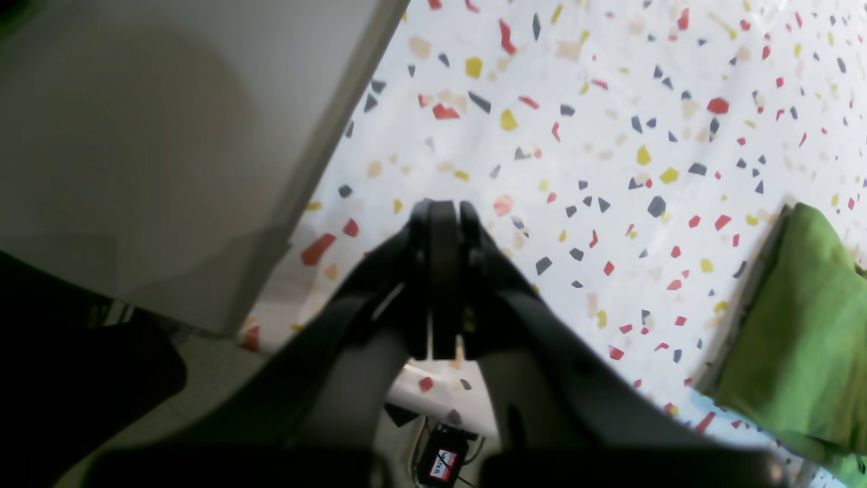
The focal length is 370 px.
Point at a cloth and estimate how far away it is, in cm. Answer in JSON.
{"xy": [793, 380], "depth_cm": 24.2}
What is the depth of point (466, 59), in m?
0.214
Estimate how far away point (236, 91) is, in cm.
19.6
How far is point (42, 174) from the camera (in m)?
0.181
